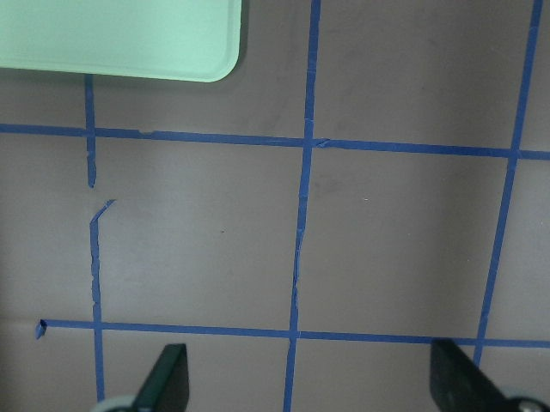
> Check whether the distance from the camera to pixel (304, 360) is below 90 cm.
yes
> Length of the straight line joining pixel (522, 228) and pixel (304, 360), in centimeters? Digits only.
30.8
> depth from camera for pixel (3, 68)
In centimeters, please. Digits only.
42.7
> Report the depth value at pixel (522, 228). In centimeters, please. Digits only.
47.1
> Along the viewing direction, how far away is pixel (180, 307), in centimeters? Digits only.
48.8
